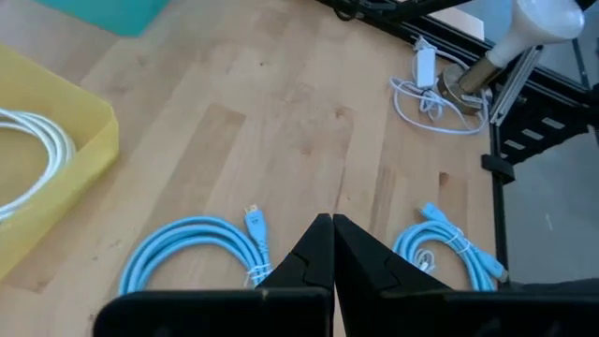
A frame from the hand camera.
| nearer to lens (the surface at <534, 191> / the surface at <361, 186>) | the surface at <361, 186> |
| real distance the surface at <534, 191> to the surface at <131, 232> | 2066 mm |
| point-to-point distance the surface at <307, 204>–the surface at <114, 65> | 283 mm |
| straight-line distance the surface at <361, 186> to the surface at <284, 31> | 271 mm |
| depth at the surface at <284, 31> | 467 mm |
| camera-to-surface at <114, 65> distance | 359 mm |
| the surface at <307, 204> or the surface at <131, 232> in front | the surface at <131, 232> |
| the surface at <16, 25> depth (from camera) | 346 mm |
